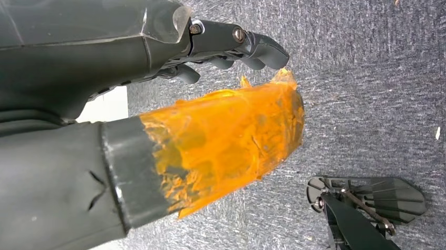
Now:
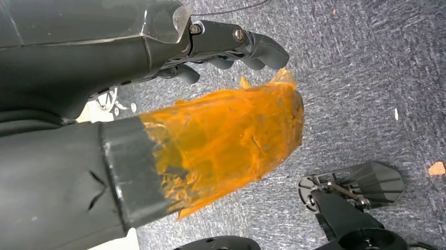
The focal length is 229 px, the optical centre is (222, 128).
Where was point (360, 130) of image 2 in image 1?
[390, 141]
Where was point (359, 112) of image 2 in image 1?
[395, 123]
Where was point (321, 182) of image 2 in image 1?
[333, 185]
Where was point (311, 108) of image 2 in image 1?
[340, 107]
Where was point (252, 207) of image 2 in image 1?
[254, 194]
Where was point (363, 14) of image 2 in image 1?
[433, 10]
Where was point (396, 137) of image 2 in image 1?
[429, 157]
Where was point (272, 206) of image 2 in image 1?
[275, 197]
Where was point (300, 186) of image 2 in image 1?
[309, 185]
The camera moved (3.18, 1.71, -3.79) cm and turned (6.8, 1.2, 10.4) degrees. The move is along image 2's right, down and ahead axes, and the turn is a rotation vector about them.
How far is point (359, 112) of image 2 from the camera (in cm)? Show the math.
Match in image 1: (395, 123)
Lens distortion: small
Corrected for the turn = (395, 123) rotated by (-6.8, -1.2, -10.4) degrees = (386, 120)
Parallax in x = 386 - 359 = 27 px
Pixels from centre = 386 - 222 = 164 px
Depth = (focal length * move right - pixels from centre * move ahead) / parallax = (229 * 3.18 - 164 * (-3.79)) / 27 = (728.22 - (-621.56)) / 27 = 1349.78 / 27 = 50.0 cm
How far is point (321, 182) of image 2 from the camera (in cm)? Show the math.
Match in image 1: (333, 185)
Lens distortion: small
Corrected for the turn = (333, 185) rotated by (-6.8, -1.2, -10.4) degrees = (342, 193)
Parallax in x = 342 - 321 = 21 px
Pixels from centre = 342 - 222 = 120 px
Depth = (focal length * move right - pixels from centre * move ahead) / parallax = (229 * 3.18 - 120 * (-3.79)) / 21 = (728.22 - (-454.8)) / 21 = 1183.02 / 21 = 56.3 cm
